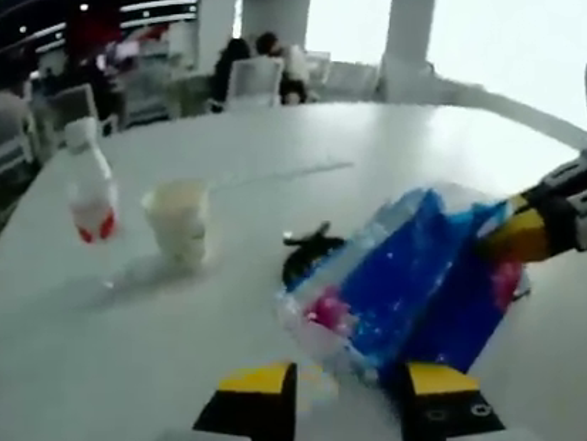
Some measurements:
**Camera-wise, the surface at (476,19) or the surface at (196,17), which is closer?
1. the surface at (196,17) 2. the surface at (476,19)**
2.

**What depth would a depth sensor at the camera report for the surface at (361,29)?
1. 1.80 m 2. 4.99 m 3. 3.00 m 4. 8.31 m**
3.

**Depth estimate for the surface at (371,236), please.
1. 1.41 m 2. 0.70 m 3. 0.35 m 4. 0.18 m**
4.

